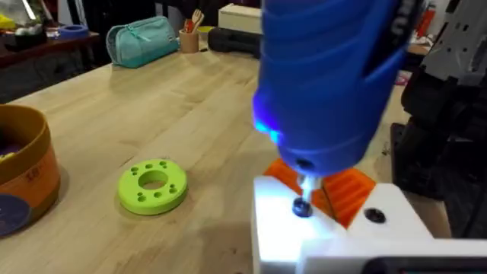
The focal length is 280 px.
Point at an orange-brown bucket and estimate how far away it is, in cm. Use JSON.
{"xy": [29, 172], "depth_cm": 28.8}
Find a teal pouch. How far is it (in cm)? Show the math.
Pixel: (141, 41)
Edge pixels: (137, 21), (146, 63)
Apparent span = √((146 − 137)² + (63 − 21)²) = 43 px
Actual span ≈ 10.8 cm
Distance = focal length × actual span / apparent span = 280 × 10.8 / 43 = 70.3 cm
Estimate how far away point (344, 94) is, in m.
0.100
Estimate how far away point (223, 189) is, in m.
0.384
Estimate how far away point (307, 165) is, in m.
0.127
